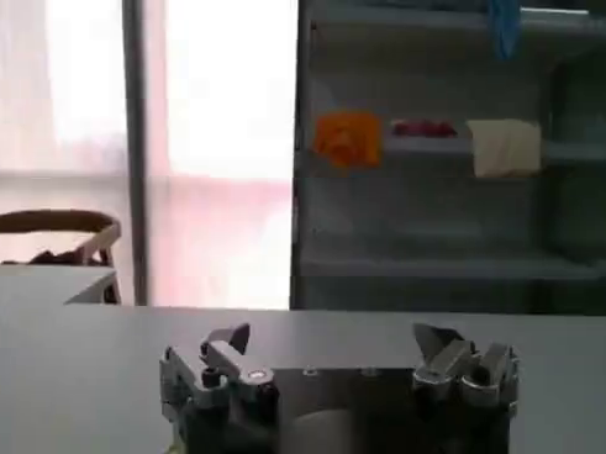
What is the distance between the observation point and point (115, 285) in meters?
1.607

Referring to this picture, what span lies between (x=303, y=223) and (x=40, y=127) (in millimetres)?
1234

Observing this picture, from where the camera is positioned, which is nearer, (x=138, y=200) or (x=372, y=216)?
(x=372, y=216)

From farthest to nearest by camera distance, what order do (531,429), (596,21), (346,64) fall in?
1. (346,64)
2. (596,21)
3. (531,429)

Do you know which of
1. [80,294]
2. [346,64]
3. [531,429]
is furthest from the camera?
[346,64]

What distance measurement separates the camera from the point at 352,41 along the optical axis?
4.331ft

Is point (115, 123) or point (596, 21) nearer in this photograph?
point (596, 21)

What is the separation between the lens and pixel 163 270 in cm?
183.9

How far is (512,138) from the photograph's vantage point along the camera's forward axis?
3.742 ft

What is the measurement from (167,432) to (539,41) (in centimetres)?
142.0

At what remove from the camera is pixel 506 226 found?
5.103 feet

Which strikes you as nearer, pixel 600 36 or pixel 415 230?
pixel 600 36

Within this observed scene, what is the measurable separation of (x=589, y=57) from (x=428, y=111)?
522mm

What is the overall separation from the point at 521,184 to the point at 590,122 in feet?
1.020

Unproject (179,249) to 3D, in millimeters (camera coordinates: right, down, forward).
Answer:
(-549, 102, 1818)

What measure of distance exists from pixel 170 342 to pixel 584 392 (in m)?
0.492

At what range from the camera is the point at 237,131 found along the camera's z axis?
1.716m

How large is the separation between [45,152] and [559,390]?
2.019 metres

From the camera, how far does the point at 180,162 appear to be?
1.757m

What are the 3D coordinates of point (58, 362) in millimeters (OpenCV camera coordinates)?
(-285, 158, 473)

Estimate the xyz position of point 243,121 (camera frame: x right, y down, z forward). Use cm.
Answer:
(-24.7, -44.0, 170.8)

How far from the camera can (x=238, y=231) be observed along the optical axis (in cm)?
178.4

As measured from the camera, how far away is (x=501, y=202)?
1540 millimetres
